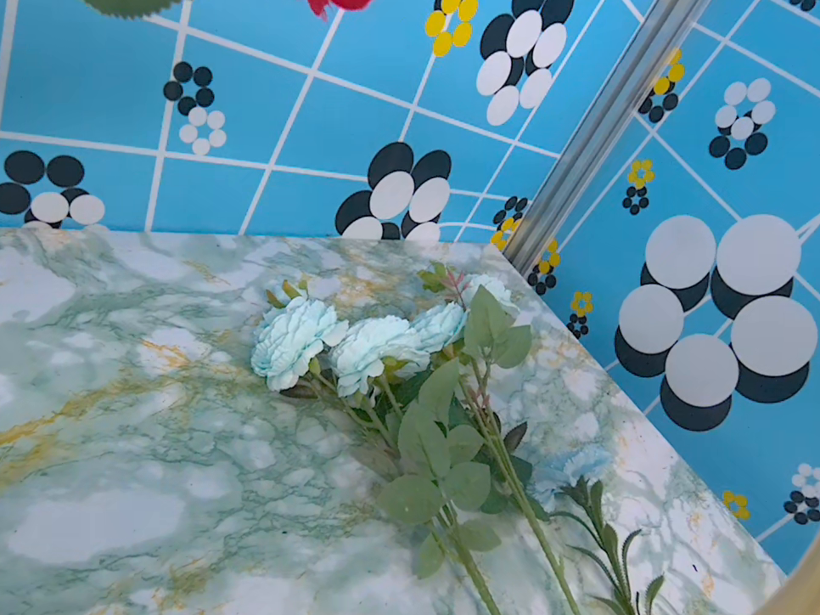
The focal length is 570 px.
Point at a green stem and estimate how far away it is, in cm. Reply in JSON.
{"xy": [461, 553], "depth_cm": 38.1}
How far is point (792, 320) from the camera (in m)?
0.59
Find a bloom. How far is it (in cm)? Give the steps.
Pixel: (302, 326)
Endpoints: (258, 373), (327, 305)
Span in the image = √((327 - 258)² + (373 - 305)²) = 97 px
True span ≈ 7.0 cm
Distance = focal length × true span / span in the image = 570 × 7.0 / 97 = 41.1 cm
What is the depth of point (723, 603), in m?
0.48
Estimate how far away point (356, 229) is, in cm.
62.9
